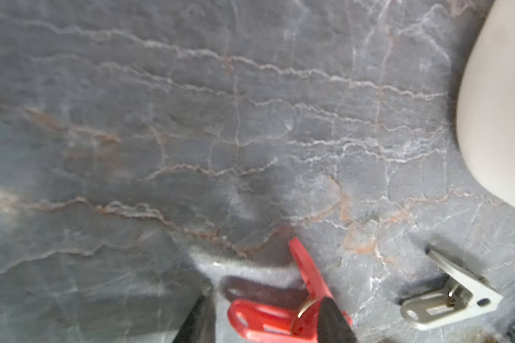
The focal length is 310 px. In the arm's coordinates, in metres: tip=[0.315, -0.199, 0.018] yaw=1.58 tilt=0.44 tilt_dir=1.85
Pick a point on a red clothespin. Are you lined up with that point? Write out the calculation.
Red clothespin: pixel (271, 322)
Going straight down, the gripper lands at: (255, 297)
Offset right in the image ≈ 0.004 m
Offset up in the image ≈ -0.006 m
Image right, in the arm's axes = (cos(yaw), sin(yaw)) = (cos(1.58), sin(1.58)) = (-0.009, 1.000)
Image up, in the arm's axes = (-sin(yaw), cos(yaw)) = (-1.000, -0.009)
Move = offset right × image right + offset up × image up = 0.004 × (-0.009, 1.000) + (-0.006) × (-1.000, -0.009) = (0.006, 0.004) m
Goal = tip + move = (0.315, -0.199) + (0.006, 0.004) = (0.321, -0.195) m
Distance to move = √(0.006² + 0.004²) = 0.007 m
Lined up (within 0.02 m)? 0.007 < 0.02, so yes
